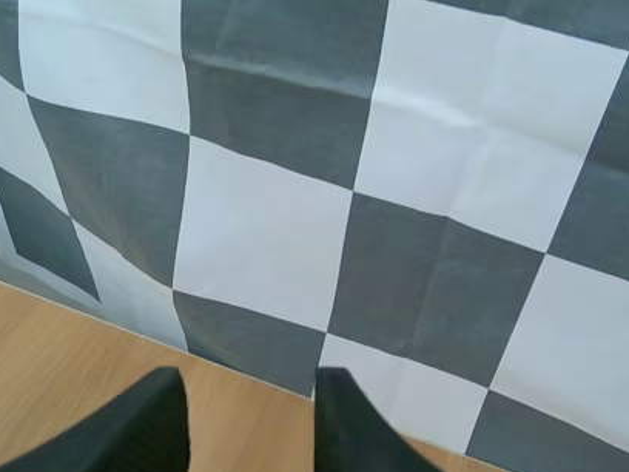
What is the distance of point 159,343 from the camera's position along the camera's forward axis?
630 mm

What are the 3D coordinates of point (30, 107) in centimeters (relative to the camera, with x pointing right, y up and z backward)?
(-26.8, 12.1, -56.0)

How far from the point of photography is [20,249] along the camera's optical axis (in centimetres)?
77.9

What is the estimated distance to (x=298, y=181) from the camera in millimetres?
496

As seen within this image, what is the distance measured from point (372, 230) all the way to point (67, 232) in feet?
1.23

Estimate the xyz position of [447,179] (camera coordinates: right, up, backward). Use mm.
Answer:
(100, 42, -446)

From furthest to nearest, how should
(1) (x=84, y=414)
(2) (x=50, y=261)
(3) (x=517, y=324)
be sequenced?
1. (2) (x=50, y=261)
2. (1) (x=84, y=414)
3. (3) (x=517, y=324)

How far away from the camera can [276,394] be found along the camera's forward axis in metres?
0.60

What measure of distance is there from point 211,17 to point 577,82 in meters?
0.26

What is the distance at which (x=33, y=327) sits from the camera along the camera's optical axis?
0.63 m

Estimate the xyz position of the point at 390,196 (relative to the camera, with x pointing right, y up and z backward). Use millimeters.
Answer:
(60, 31, -471)

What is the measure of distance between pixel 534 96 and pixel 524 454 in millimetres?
335

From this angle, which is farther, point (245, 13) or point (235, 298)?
point (235, 298)

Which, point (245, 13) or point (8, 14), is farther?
point (8, 14)

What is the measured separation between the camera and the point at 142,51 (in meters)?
0.48

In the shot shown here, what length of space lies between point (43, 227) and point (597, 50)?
61.0 cm

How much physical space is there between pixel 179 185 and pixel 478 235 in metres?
0.27

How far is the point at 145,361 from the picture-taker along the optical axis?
2.010 feet

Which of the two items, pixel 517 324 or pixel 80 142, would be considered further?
pixel 80 142

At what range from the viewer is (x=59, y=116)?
1.798 ft

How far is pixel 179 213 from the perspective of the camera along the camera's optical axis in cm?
55.7

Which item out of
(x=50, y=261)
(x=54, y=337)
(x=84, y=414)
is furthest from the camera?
(x=50, y=261)

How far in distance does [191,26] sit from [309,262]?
0.22 metres
